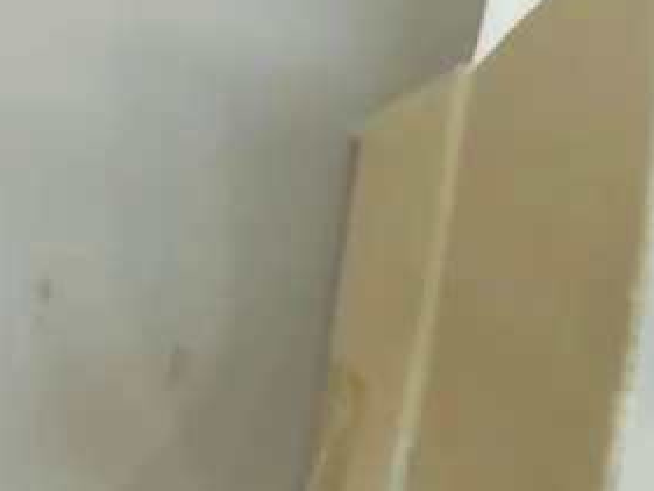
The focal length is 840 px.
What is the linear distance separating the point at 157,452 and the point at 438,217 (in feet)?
0.48

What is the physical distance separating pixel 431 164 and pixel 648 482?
0.22m

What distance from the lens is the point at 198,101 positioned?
0.32 m

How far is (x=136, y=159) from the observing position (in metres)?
0.31

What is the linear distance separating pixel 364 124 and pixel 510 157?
5.91 inches

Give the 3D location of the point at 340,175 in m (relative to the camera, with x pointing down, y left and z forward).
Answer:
(-0.027, -0.006, 0.330)

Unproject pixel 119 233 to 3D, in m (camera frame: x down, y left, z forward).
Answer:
(-0.005, 0.076, 0.306)

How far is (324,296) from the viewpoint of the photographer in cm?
32.6

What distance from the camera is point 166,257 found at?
0.31 m

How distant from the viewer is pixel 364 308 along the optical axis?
0.28 meters

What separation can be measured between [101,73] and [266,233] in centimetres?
8.7

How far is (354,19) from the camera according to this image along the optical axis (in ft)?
1.10

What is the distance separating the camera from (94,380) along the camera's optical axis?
0.30m

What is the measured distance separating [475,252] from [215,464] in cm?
15.9

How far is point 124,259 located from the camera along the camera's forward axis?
0.31 meters

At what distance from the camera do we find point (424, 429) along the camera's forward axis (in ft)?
0.68

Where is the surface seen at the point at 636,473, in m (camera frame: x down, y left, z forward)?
(0.100, -0.145, 0.364)

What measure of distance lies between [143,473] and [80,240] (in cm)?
9.1
